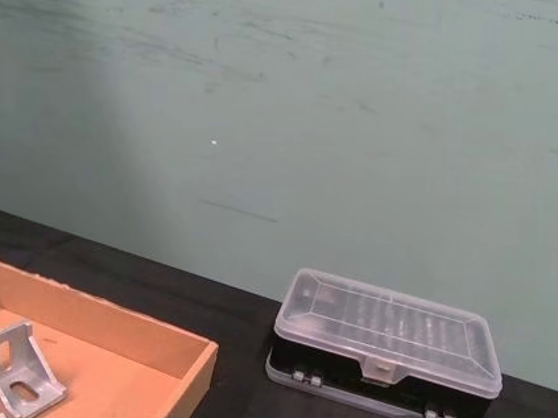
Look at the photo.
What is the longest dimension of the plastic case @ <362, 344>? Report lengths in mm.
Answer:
153mm
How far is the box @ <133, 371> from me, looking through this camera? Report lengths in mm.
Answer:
360mm
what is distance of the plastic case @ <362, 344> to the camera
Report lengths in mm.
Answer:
355mm
